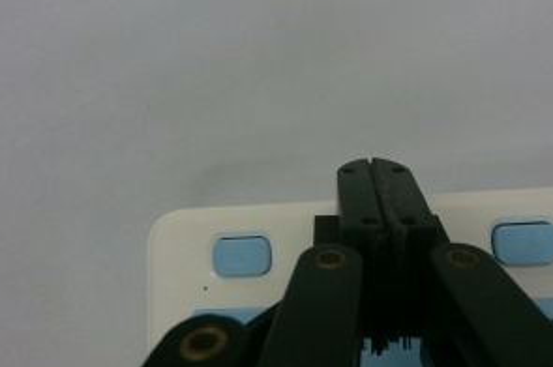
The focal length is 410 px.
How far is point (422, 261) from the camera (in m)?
0.077
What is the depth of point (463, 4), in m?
0.168
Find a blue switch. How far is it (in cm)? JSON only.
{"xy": [242, 253], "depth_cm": 12.5}
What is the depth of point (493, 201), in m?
0.119
